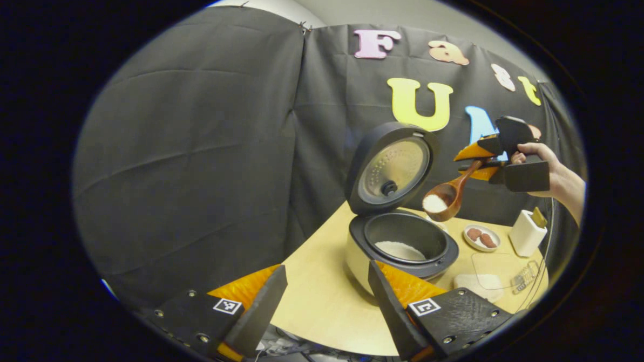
From the camera's point of view, which is nearer: point (438, 79) or the open rice cooker at (401, 244)?
Answer:
The open rice cooker at (401, 244)
Depth of point (430, 277) from the viewer? I need it in cm. No need to be exact. Spell it out.
Answer:
Twenty-four centimetres
From the camera, how far is point (218, 275)? I need it in cm. No need to be exact. Spell it out.
Answer:
Sixty-eight centimetres
Point (381, 205) or point (242, 298), farther from camera?
Answer:
Point (381, 205)
How far from the camera would you say point (261, 199) is? I need it in cm. No need to be exact. Spell it out.
Answer:
Eighty-eight centimetres
